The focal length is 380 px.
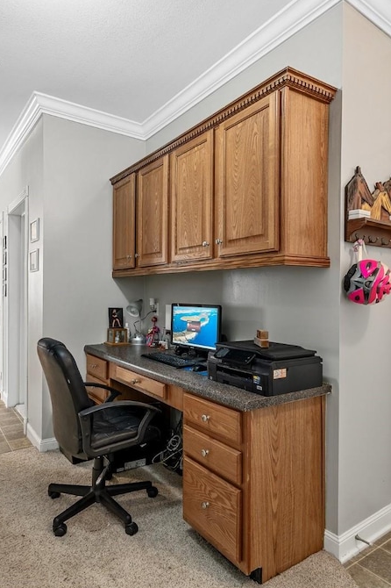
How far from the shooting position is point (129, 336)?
135 inches

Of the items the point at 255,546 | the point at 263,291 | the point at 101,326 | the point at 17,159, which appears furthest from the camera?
the point at 17,159

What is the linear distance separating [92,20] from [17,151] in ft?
6.70

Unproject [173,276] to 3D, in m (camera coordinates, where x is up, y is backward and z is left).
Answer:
(0.15, -3.18, 0.19)

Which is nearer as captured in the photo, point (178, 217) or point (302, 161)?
point (302, 161)

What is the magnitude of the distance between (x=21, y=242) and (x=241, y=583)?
3.68 metres

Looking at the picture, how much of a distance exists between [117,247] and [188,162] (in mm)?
1117

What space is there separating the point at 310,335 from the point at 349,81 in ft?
4.09

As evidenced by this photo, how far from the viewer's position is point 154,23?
88.5 inches

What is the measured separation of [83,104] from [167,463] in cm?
292

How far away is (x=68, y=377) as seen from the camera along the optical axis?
1.89m

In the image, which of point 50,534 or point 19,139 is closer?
point 50,534

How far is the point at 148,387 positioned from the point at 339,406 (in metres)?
1.04

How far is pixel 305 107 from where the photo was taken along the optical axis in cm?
185

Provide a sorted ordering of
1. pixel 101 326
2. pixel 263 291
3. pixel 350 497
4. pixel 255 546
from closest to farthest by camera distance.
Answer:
1. pixel 255 546
2. pixel 350 497
3. pixel 263 291
4. pixel 101 326

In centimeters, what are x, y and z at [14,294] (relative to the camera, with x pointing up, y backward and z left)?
(-1, -401, 195)

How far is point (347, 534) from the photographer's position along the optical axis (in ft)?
6.24

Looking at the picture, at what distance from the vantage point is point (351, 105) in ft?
6.37

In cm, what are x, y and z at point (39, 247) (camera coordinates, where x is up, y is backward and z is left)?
(38, -311, 130)

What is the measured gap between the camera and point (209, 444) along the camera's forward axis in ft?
5.84

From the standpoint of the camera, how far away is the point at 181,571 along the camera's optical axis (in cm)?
172

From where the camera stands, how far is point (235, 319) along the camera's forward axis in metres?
2.48
